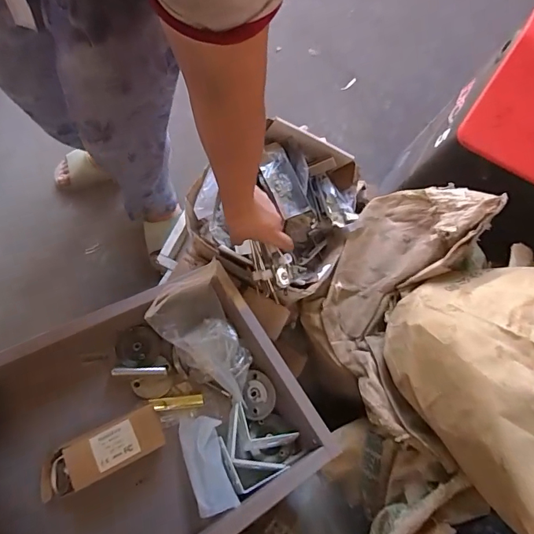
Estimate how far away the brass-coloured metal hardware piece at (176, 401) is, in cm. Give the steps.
Edges: (150, 404), (203, 398)
True span ~ 7.4 cm
Span in pixels = sqrt((203 - 150)**2 + (404 - 398)**2) = 53 px
Focal length ~ 420 px
Depth = focal length * true span / span in pixels = 420 * 7.4 / 53 = 58.6 cm
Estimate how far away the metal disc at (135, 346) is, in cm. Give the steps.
Edges: (114, 345), (161, 345)
True span ~ 6.6 cm
Span in pixels = 161 - 114 = 47 px
Depth = focal length * true span / span in pixels = 420 * 6.6 / 47 = 59.0 cm
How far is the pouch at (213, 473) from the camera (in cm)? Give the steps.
Edges: (196, 416), (220, 514)
True span ~ 12.4 cm
Span in pixels = sqrt((220 - 196)**2 + (514 - 416)**2) = 101 px
Depth = focal length * true span / span in pixels = 420 * 12.4 / 101 = 51.6 cm
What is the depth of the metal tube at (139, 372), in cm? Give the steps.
Edges: (111, 372), (168, 371)
True span ~ 7.7 cm
Span in pixels = sqrt((168 - 111)**2 + (372 - 371)**2) = 57 px
Depth = focal length * true span / span in pixels = 420 * 7.7 / 57 = 56.7 cm
